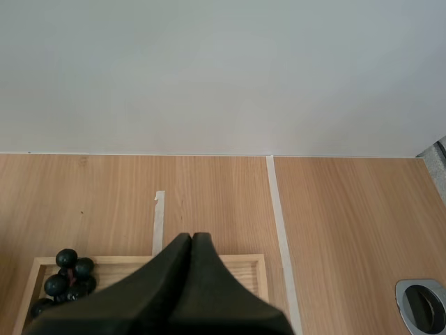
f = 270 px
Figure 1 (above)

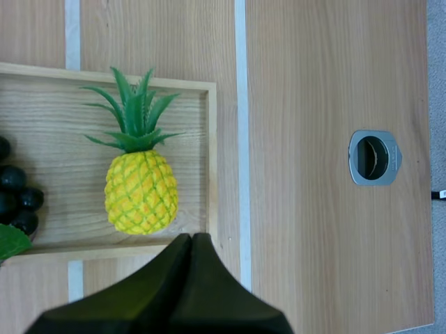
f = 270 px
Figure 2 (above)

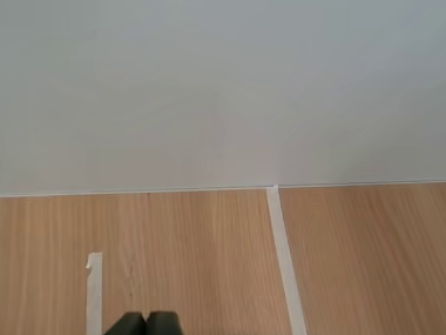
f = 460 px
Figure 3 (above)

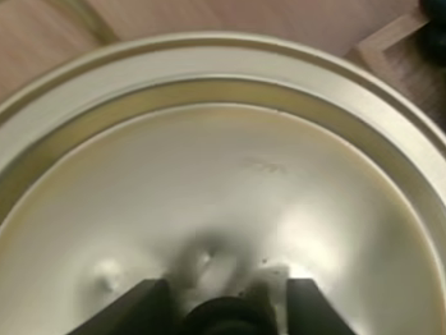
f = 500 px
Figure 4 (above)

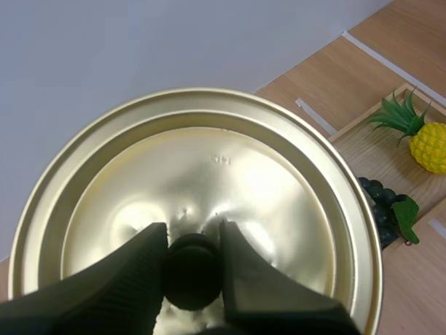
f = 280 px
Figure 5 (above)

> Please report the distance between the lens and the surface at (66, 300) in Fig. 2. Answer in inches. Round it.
10
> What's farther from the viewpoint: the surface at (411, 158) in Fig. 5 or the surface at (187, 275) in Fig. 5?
surface at (411, 158) in Fig. 5
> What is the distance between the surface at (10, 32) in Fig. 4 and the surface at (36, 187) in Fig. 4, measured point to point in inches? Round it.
4
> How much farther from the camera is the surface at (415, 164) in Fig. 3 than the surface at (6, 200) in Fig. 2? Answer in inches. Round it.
10
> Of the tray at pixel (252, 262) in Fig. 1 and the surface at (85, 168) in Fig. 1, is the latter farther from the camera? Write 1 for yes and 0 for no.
1
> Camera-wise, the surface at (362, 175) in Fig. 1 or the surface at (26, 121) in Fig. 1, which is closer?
surface at (26, 121) in Fig. 1
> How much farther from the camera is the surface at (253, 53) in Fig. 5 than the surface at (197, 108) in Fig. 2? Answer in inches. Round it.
6
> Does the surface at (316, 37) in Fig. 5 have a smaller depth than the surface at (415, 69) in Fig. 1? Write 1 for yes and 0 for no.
0
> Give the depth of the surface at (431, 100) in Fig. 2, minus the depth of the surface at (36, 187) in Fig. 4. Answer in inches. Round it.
9
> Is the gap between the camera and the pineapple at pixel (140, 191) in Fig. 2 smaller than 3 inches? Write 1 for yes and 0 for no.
0
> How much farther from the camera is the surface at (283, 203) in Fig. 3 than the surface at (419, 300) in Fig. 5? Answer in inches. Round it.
4
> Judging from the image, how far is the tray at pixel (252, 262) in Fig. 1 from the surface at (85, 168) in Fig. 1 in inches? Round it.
10
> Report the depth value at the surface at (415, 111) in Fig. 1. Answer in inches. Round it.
14
